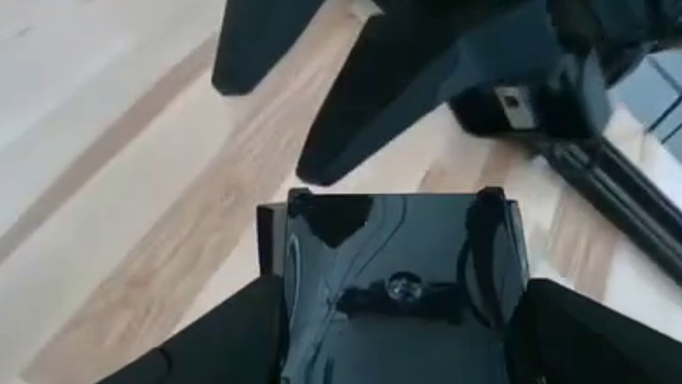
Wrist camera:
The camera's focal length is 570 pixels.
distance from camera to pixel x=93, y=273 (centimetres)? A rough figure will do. roughly 31 centimetres
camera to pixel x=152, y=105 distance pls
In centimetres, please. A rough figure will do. roughly 37 centimetres
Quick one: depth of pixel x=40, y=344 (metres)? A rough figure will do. roughly 0.28 metres
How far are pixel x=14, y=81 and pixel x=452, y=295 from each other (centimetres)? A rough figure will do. roughly 32 centimetres
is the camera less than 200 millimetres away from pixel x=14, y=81 no
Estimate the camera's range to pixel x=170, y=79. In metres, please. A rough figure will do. roughly 0.38 metres
